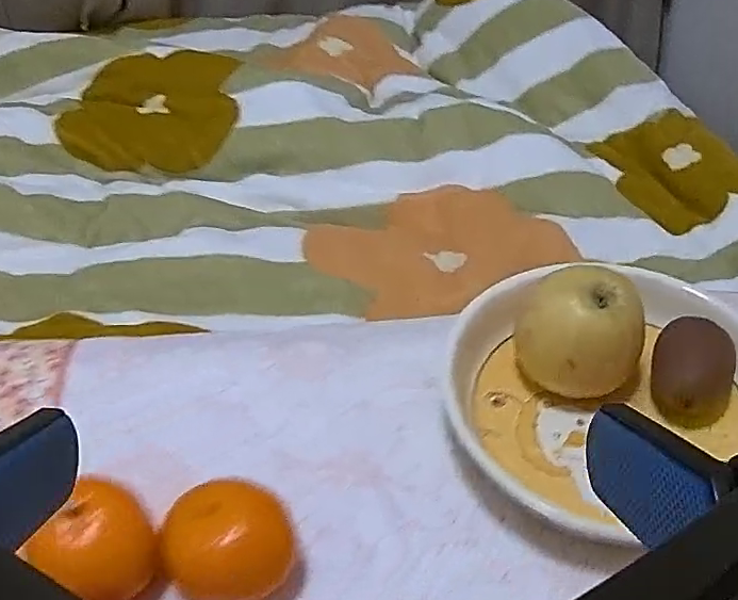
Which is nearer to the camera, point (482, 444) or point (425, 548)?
point (425, 548)

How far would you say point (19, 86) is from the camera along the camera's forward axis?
110.6 centimetres

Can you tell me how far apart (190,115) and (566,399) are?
0.72m

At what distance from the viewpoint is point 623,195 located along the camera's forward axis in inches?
36.14

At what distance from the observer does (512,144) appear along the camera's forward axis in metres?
0.94

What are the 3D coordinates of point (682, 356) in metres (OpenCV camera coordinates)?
(0.171, 0.033, 0.412)

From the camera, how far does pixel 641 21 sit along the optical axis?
4.761ft

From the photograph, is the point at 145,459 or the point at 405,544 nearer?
the point at 405,544

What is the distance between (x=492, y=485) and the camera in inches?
15.38

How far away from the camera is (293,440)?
411 millimetres

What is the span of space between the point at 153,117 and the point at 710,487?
3.265 feet

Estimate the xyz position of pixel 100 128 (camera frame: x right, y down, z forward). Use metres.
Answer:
(-0.355, -0.224, 0.995)

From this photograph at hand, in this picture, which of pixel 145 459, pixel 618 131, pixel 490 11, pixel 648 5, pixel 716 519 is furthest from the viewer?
pixel 648 5

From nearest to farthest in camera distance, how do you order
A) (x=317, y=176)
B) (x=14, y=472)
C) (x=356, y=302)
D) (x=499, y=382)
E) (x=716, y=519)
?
(x=716, y=519) < (x=14, y=472) < (x=499, y=382) < (x=356, y=302) < (x=317, y=176)

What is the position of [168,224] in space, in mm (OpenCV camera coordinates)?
(-221, -82, 857)

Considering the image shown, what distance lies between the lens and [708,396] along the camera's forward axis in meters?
0.40

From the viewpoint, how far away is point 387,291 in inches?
30.73

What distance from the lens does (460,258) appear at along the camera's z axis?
2.706 ft

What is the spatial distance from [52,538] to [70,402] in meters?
0.13

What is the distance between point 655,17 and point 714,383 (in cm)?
126.6

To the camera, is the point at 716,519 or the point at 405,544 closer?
the point at 716,519

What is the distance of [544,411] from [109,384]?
0.24m

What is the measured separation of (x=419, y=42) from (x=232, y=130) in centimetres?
46.3
